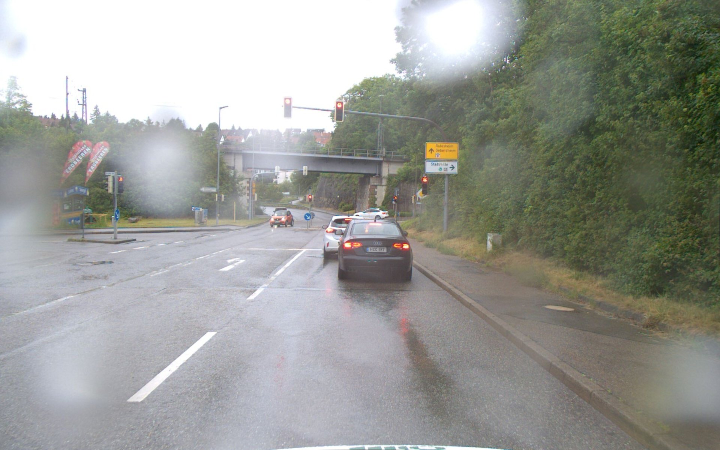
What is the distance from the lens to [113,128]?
74.1 m

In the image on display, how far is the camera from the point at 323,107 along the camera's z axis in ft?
95.5

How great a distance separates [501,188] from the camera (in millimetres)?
21410

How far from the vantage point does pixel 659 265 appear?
10.2 meters

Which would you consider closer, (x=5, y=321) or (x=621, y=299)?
(x=5, y=321)

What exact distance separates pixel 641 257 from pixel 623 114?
268 centimetres

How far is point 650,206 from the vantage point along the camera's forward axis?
35.9ft

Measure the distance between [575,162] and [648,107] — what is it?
107 inches

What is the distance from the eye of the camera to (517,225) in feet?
61.9

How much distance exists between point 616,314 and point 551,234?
6711mm

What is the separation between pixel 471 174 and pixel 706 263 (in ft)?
68.3

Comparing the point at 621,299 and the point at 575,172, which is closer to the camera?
the point at 621,299

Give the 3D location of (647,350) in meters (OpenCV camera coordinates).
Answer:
(3.00, 1.31, 6.44)

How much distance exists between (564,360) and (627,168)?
270 inches

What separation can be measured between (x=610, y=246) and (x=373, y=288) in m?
5.08

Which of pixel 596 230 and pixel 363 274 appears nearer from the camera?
pixel 596 230

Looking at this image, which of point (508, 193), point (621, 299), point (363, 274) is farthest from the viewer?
point (508, 193)

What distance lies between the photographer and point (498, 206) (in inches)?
787

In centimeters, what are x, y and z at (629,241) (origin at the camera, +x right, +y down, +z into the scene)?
(491, 35, 1128)

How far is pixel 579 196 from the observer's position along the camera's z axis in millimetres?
13774

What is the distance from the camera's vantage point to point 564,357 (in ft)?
19.8

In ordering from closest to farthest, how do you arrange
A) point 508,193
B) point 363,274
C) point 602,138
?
1. point 602,138
2. point 363,274
3. point 508,193

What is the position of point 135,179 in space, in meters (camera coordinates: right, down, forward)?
(-25.37, -4.37, 66.83)
